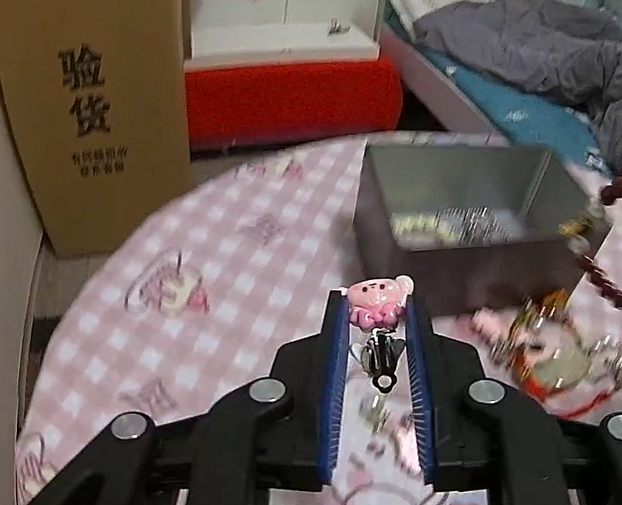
The range from the camera to the point at (83, 6) is seventy-four centimetres.
The range from the camera to the grey metal box at (463, 210) is thirty-three centimetres.
The range from the camera to the pink checked table at (199, 298) is twenty-seven centimetres.
The range from the camera to the red bench at (294, 100) is one hundred forty-two centimetres.
The range from the camera to the cardboard carton at (96, 93) is eighty-nine centimetres.
The range from the camera to the point at (34, 28) is seventy-four centimetres.
Subtracting the depth of the pale pendant at (558, 357) from that of the point at (78, 138) gives seventy-one centimetres.
From the lens, the point at (171, 171) is about one hundred eleven centimetres away.
